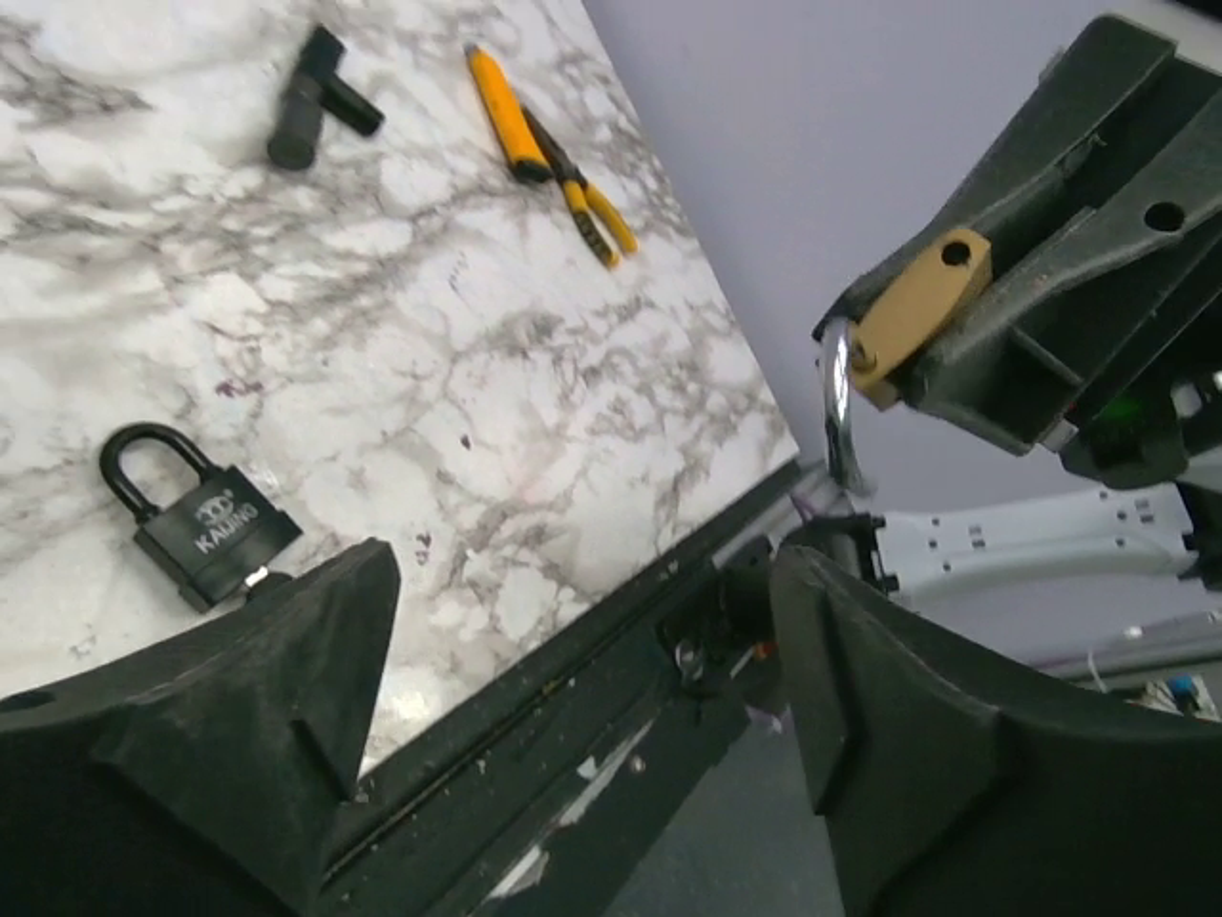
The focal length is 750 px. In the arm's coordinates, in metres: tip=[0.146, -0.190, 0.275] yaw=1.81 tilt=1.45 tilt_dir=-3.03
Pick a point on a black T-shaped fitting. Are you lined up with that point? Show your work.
Black T-shaped fitting: pixel (312, 90)
Spot straight below the gripper: (150, 736)
Error right in the image ≈ -0.025 m, ignoring height (the point only appears right of the landing spot because of the viewpoint)
Error up in the image ≈ 0.382 m
Image right, in the arm's axes = (cos(yaw), sin(yaw)) = (cos(1.81), sin(1.81)) = (-0.237, 0.972)
Image up, in the arm's axes = (-sin(yaw), cos(yaw)) = (-0.972, -0.237)
Move = error right × image right + error up × image up = -0.025 × (-0.237, 0.972) + 0.382 × (-0.972, -0.237) = (-0.365, -0.115) m
New position = tip + move = (0.146, -0.190) + (-0.365, -0.115) = (-0.219, -0.305) m
Distance to move = √((-0.365)² + (-0.115)²) = 0.383 m
Lined up (within 0.02 m)? 0.383 ≥ 0.02, so no
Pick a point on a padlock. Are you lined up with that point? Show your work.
Padlock: pixel (222, 530)
Spot straight below the gripper: (150, 736)
Error right in the image ≈ -0.003 m
Error up in the image ≈ 0.086 m
Image right, in the arm's axes = (cos(yaw), sin(yaw)) = (cos(1.81), sin(1.81)) = (-0.237, 0.972)
Image up, in the arm's axes = (-sin(yaw), cos(yaw)) = (-0.972, -0.237)
Move = error right × image right + error up × image up = -0.003 × (-0.237, 0.972) + 0.086 × (-0.972, -0.237) = (-0.083, -0.023) m
New position = tip + move = (0.146, -0.190) + (-0.083, -0.023) = (0.063, -0.213) m
Distance to move = √((-0.083)² + (-0.023)²) = 0.086 m
Lined up (within 0.02 m)? 0.086 ≥ 0.02, so no
